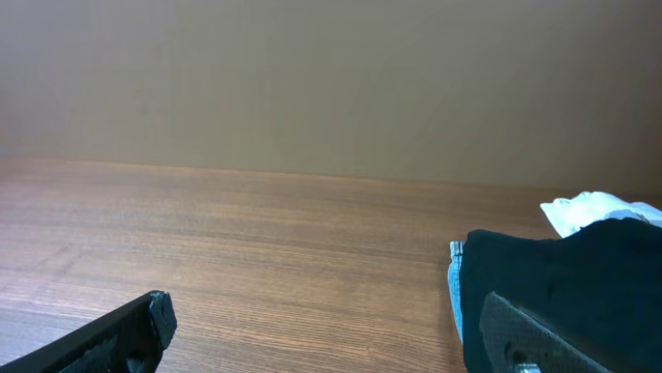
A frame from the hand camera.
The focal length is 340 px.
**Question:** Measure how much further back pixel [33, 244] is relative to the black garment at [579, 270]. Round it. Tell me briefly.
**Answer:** 8 cm behind.

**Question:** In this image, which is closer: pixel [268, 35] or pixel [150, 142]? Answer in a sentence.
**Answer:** It's pixel [268, 35].

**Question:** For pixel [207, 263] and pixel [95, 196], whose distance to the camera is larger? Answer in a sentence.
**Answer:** The farther one is pixel [95, 196].

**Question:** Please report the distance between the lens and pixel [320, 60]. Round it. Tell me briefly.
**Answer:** Approximately 55 cm.

